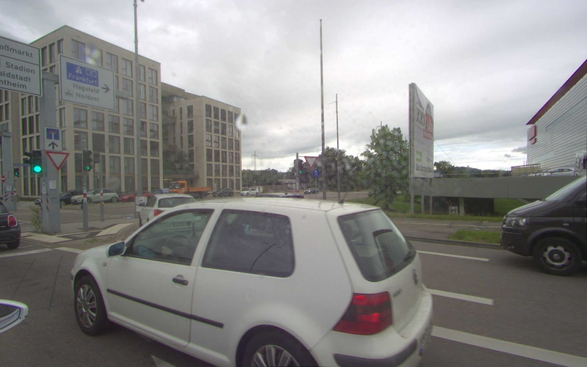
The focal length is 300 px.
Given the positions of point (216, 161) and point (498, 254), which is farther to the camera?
point (216, 161)

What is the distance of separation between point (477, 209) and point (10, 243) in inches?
1265

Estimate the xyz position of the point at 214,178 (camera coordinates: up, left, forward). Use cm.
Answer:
(262, 2002, 7600)

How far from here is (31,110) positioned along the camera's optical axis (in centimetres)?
5447

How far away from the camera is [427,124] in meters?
16.5

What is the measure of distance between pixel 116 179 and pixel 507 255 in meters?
60.4

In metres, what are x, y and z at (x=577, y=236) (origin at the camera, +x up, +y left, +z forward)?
(-0.83, -5.09, 5.39)

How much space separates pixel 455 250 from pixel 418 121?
27.0 feet

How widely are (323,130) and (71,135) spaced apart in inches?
1880

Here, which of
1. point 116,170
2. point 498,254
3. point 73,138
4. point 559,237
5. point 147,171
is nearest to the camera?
point 559,237

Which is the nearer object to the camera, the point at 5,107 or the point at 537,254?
the point at 537,254

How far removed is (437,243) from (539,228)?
10.8 ft

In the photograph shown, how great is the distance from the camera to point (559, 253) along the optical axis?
539cm

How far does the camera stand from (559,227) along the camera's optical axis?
538 cm

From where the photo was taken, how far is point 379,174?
30374 millimetres

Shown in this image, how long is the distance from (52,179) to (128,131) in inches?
572

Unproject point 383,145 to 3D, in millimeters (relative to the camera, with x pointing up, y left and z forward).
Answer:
(4153, -8922, 29940)

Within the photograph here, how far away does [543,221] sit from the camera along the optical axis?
5.54 metres

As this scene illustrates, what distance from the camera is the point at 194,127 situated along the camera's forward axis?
74.6 meters

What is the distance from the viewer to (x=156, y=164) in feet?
202

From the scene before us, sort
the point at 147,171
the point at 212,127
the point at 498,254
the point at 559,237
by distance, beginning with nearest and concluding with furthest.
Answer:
the point at 559,237 < the point at 498,254 < the point at 147,171 < the point at 212,127

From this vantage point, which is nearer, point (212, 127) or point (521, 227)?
point (521, 227)

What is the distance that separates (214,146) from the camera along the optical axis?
7608cm
